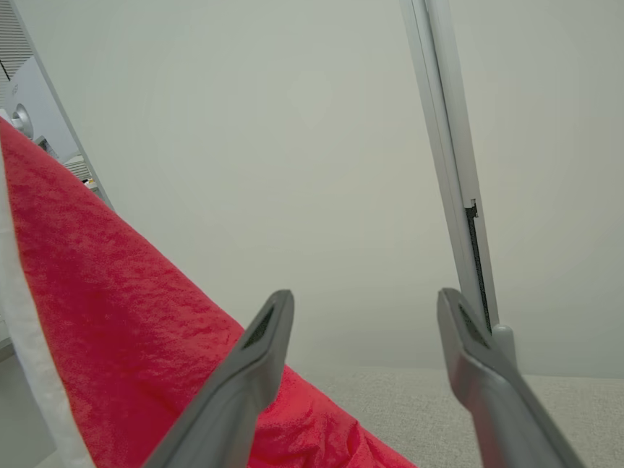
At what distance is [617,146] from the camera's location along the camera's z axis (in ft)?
1.478

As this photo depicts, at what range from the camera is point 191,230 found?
99.0cm

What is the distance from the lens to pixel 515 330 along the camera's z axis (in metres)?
0.634

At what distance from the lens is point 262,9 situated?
0.635 m

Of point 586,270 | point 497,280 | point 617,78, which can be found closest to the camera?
point 617,78

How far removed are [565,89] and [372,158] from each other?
321mm

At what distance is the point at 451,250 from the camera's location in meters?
0.643

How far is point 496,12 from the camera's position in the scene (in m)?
0.475

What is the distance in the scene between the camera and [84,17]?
85.5 cm

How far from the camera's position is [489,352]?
7.3 cm

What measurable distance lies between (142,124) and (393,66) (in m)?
0.637

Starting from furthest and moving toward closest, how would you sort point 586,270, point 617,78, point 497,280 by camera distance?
point 497,280 → point 586,270 → point 617,78

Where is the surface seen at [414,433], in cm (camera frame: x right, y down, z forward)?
(10.2, 19.9, 34.1)

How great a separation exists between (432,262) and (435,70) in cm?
34.4

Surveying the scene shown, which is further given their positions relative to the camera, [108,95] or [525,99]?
[108,95]

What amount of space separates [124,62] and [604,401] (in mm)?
1048

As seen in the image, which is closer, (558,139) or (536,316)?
(558,139)

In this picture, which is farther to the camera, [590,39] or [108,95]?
[108,95]

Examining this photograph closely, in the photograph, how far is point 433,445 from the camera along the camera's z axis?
0.318m

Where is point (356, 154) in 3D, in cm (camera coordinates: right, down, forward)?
(8.4, -15.1, 67.0)

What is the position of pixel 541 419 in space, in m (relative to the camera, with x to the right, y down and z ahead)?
(0.041, 0.033, 0.058)

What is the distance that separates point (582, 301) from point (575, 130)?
0.949ft

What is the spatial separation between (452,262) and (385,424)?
1.222 ft
